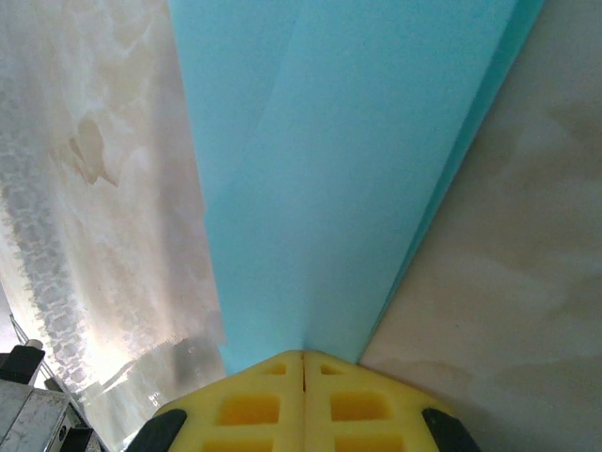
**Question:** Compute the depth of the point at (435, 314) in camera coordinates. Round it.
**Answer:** 6 centimetres.

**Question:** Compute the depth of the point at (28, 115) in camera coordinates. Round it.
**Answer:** 20 centimetres.

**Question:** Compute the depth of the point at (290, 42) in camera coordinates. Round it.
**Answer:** 7 centimetres.

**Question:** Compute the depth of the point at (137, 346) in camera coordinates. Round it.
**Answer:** 19 centimetres.

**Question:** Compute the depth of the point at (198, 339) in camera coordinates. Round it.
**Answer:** 13 centimetres.

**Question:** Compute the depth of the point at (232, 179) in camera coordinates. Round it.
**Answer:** 9 centimetres.

